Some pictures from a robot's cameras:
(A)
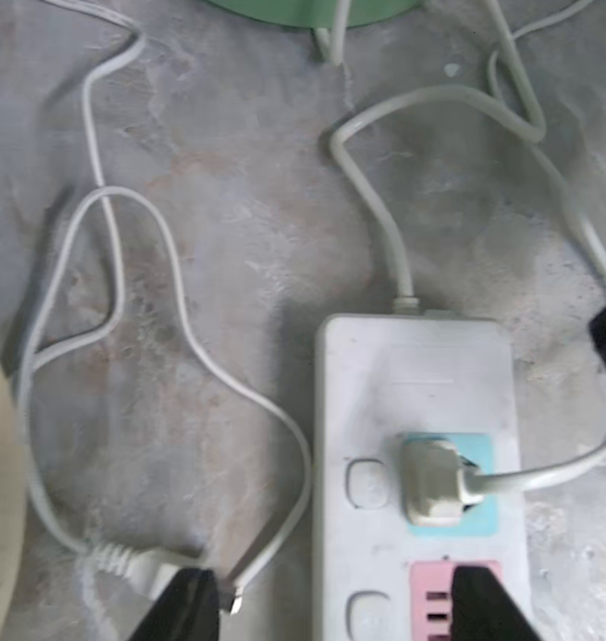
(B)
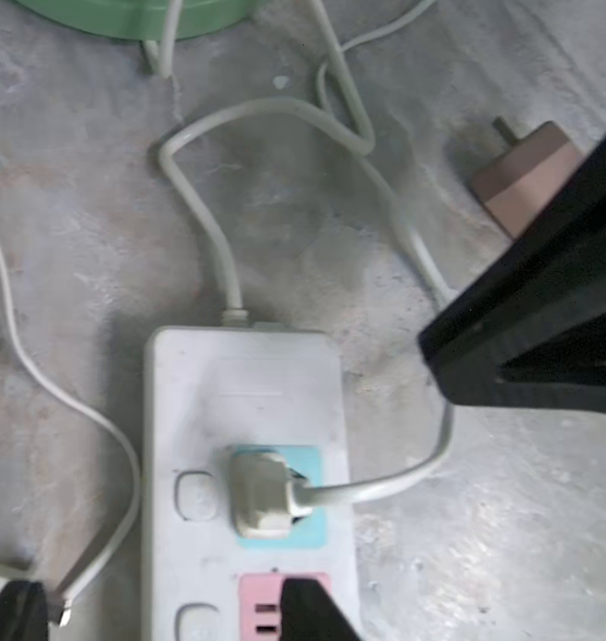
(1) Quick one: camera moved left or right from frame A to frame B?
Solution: right
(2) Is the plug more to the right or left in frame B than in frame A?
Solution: left
